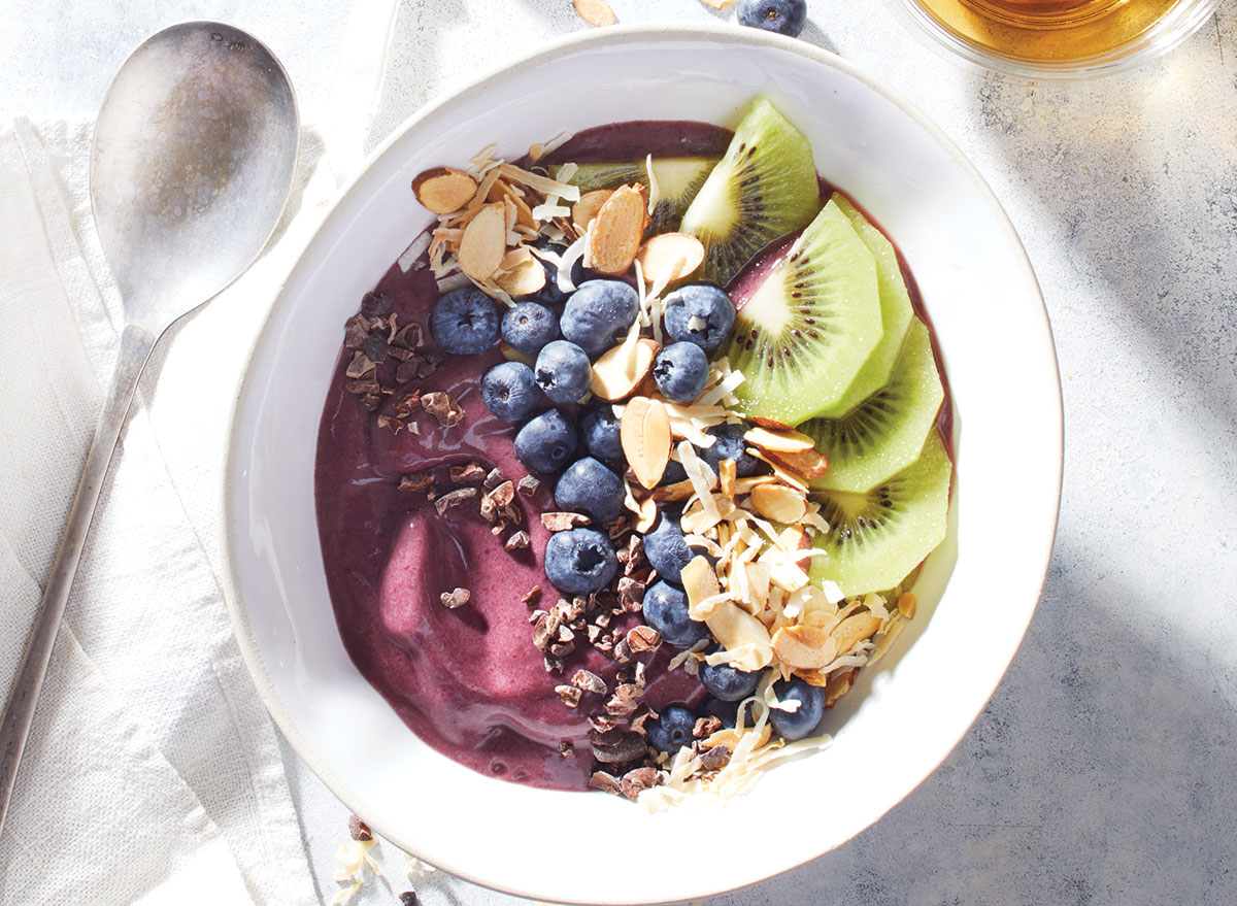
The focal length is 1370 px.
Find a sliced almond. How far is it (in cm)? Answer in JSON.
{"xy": [645, 438], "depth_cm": 26.0}
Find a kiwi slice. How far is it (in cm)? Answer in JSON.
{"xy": [808, 324], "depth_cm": 26.1}
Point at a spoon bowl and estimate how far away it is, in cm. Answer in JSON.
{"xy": [190, 166], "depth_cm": 29.4}
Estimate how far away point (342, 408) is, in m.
0.272
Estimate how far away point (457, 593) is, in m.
0.265
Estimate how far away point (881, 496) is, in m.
0.271
